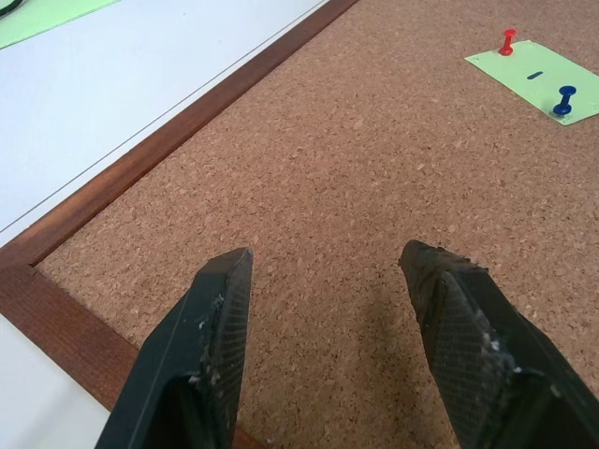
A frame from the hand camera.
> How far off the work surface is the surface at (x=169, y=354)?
Its height is 6.1 centimetres.
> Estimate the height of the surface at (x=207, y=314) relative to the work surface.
It's 5.9 centimetres up.
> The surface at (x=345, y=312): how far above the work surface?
It's 0.0 centimetres up.
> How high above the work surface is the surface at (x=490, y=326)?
It's 5.9 centimetres up.
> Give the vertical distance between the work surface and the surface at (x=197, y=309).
Its height is 5.8 centimetres.
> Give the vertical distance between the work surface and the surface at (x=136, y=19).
Its height is 0.0 centimetres.
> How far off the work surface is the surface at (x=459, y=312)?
It's 5.4 centimetres up.
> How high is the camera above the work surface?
The camera is at 12.2 centimetres.
